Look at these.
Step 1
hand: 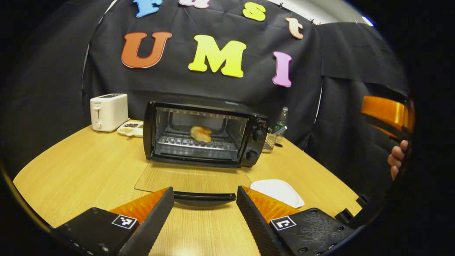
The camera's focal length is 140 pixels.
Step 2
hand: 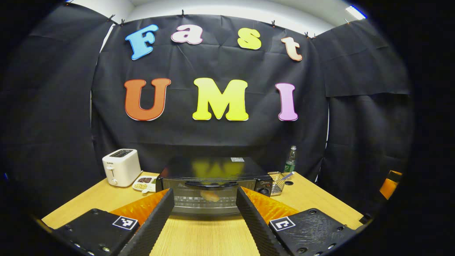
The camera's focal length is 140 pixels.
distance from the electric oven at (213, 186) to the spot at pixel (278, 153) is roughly 710 mm
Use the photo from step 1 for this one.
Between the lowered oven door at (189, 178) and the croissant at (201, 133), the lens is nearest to the lowered oven door.
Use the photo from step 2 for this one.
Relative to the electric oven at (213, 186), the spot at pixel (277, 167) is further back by 599 mm.
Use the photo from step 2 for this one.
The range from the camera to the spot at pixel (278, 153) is 922 mm.
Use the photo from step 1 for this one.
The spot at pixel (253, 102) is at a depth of 909 mm.
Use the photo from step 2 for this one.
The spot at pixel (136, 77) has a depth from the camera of 752 mm.
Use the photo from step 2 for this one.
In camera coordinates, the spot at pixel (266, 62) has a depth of 929 mm.
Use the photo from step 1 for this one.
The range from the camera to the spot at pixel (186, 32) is 684 mm.
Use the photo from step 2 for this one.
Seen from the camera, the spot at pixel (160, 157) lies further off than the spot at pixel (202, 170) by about 376 mm.
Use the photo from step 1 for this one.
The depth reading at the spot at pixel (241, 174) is 409 mm.
